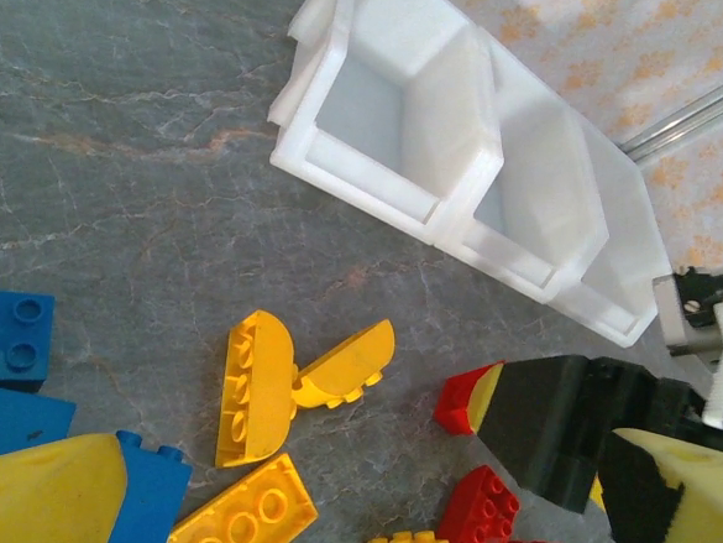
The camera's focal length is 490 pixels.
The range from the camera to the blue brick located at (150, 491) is 160 millimeters.
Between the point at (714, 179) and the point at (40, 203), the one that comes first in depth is the point at (40, 203).
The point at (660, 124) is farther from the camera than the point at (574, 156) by 361 millimeters.
